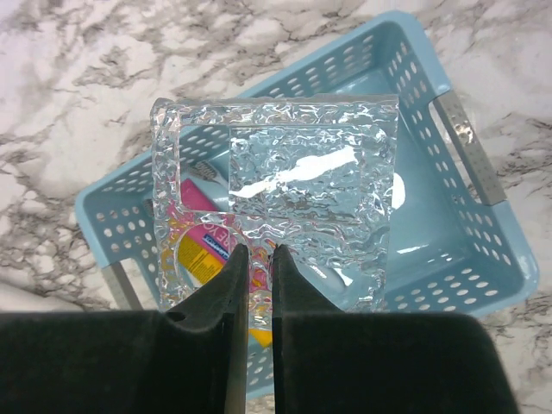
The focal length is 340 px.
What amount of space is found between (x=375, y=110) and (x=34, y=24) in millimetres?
420

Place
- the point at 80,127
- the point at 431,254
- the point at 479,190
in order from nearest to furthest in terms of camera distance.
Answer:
the point at 479,190 < the point at 431,254 < the point at 80,127

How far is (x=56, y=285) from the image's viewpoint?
0.390 m

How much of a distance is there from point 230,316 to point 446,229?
0.275 m

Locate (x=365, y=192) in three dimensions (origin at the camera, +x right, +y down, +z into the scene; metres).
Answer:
(0.035, -0.007, 0.137)

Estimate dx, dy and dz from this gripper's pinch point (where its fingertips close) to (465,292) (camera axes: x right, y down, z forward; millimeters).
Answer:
(147, 43, 104)

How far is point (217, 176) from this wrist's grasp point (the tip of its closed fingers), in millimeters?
196

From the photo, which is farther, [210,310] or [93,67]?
[93,67]

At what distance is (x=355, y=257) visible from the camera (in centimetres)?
14.3

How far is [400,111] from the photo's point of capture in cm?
29.9

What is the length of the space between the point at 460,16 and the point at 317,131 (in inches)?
9.72

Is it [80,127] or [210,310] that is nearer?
[210,310]

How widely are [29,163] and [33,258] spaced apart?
11.1cm

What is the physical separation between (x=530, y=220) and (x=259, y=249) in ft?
0.874

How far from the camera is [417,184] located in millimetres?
299

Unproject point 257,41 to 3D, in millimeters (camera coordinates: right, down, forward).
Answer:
(-20, -160, 320)

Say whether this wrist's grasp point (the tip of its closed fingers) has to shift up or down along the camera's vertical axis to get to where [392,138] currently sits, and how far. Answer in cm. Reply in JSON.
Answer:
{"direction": "up", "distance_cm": 4.6}

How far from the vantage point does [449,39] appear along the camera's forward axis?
0.945ft

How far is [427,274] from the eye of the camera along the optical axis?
0.999 feet

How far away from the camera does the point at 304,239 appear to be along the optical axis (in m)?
0.145

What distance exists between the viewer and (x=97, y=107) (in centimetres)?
35.8

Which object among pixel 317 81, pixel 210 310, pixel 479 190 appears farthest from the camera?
pixel 317 81

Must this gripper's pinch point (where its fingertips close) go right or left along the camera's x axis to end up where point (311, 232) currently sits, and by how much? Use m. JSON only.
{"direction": "right", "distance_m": 0.020}

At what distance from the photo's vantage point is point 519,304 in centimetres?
29.7

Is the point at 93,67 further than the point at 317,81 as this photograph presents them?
Yes

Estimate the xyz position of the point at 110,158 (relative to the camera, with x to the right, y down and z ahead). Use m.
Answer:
(-0.180, -0.055, 0.361)

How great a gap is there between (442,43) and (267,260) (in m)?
0.263
